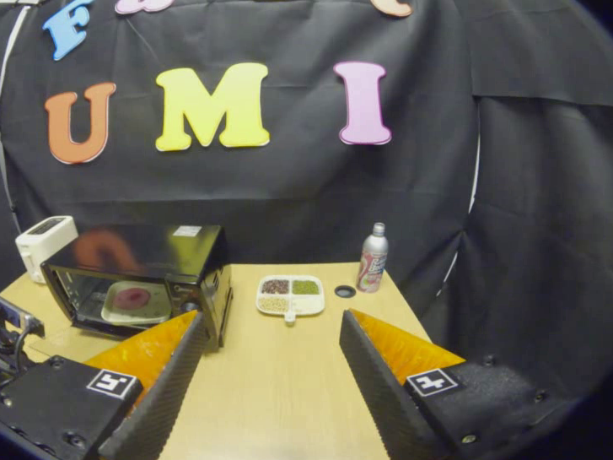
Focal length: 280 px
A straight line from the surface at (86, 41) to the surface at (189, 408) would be 120.8 cm long.
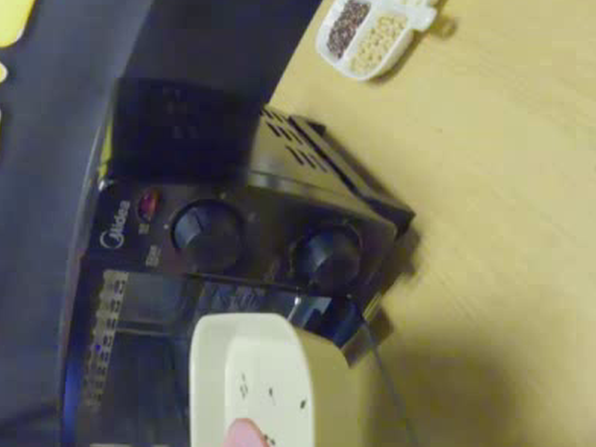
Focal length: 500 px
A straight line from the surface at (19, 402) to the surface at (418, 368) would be 83.0 cm long.
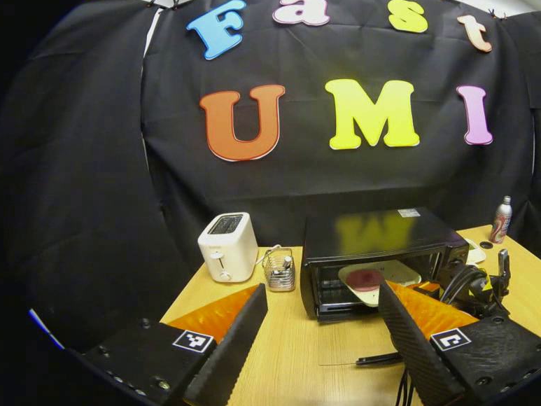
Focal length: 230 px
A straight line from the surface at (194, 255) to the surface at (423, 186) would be 98.2 cm long.
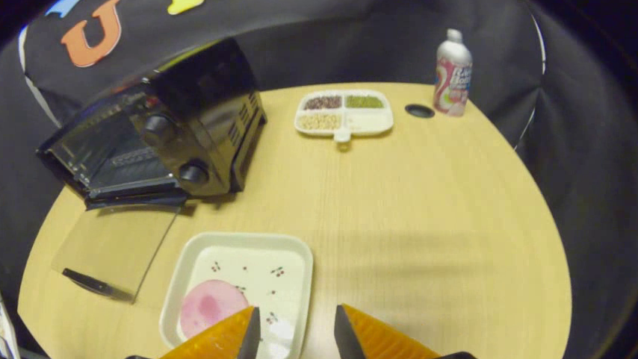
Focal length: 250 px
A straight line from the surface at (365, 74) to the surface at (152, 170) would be 57.2 cm long.
